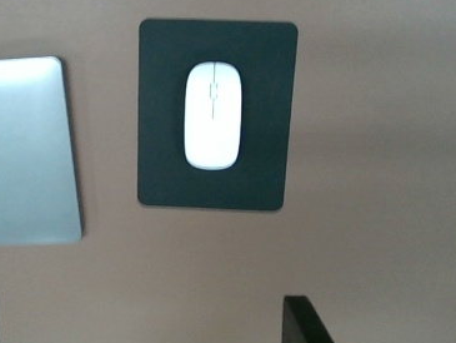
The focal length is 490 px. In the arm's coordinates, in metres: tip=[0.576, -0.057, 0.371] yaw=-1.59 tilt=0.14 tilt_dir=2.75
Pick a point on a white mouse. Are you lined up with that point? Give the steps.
White mouse: at (211, 128)
Spot straight below the gripper: (177, 120)
Error right in the image ≈ 0.036 m
Error up in the image ≈ -0.004 m
Image right, in the arm's axes = (cos(yaw), sin(yaw)) = (cos(-1.59), sin(-1.59)) = (-0.019, -1.000)
Image up, in the arm's axes = (-sin(yaw), cos(yaw)) = (1.000, -0.019)
Move = error right · image right + error up · image up = 0.036 · (-0.019, -1.000) + (-0.004) · (1.000, -0.019) = (-0.005, -0.036) m
Goal = tip + move = (0.576, -0.057) + (-0.005, -0.036) = (0.571, -0.093) m
Length of the move = √((-0.005)² + (-0.036)²) = 0.036 m
Lined up (within 0.02 m)? 0.036 ≥ 0.02, so no
